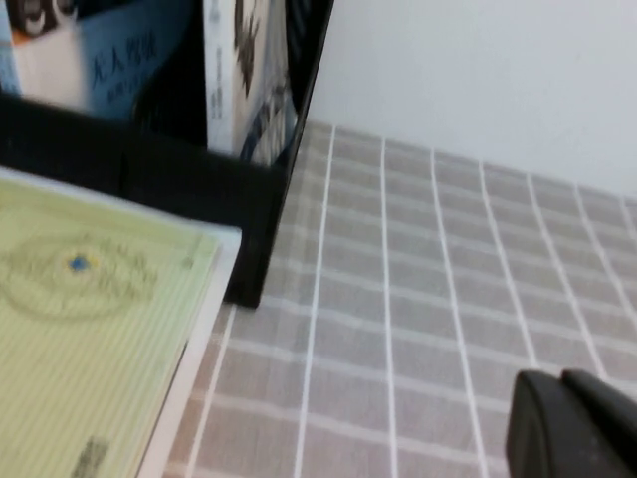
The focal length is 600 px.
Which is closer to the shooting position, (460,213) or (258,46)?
(258,46)

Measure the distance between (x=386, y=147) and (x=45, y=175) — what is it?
0.339m

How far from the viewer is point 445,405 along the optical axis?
0.346 metres

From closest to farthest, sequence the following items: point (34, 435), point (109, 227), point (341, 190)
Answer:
point (34, 435), point (109, 227), point (341, 190)

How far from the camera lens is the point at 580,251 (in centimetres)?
52.4

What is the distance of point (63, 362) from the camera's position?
222 mm

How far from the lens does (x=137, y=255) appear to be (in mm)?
275

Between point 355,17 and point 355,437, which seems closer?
point 355,437

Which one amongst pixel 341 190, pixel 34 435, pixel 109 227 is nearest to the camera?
pixel 34 435

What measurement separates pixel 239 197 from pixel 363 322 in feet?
0.394

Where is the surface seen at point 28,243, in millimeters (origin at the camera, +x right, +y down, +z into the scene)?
(-124, -4, 263)

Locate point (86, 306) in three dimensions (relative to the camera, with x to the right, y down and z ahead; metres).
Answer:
(-0.093, 0.022, 0.245)

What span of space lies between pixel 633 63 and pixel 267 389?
1.484ft

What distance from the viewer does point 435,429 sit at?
331mm

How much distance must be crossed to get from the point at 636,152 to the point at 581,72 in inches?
4.30

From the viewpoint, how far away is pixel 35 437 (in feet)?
0.651

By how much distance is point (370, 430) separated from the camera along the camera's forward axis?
1.047 ft

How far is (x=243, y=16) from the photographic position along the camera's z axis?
331 millimetres

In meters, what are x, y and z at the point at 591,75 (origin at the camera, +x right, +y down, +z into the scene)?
(0.249, -0.161, 0.552)

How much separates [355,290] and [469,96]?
0.862 feet

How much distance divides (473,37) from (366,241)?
22.2cm

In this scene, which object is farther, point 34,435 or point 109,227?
point 109,227

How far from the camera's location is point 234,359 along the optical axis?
13.10 inches
